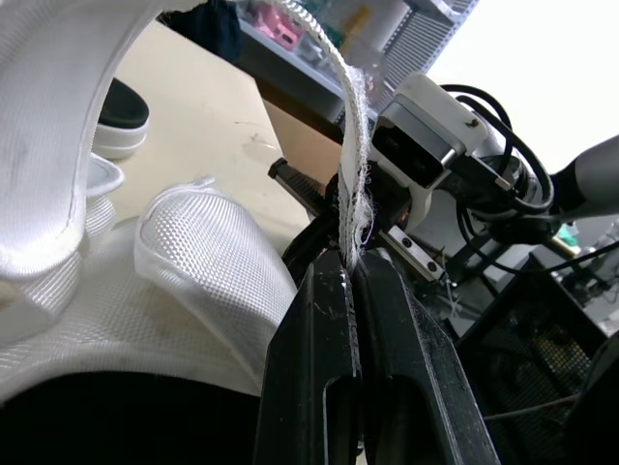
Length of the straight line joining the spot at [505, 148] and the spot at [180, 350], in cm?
I get 25.4 centimeters.
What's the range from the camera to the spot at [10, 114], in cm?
I'd estimate 7.8 centimeters.
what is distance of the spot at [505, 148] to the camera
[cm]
Its depth is about 26.3 centimeters.
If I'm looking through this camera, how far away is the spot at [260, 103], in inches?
I'd say 23.0 inches.
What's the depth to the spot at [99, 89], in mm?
Somewhere near 93 millimeters.
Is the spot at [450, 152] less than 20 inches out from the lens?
yep
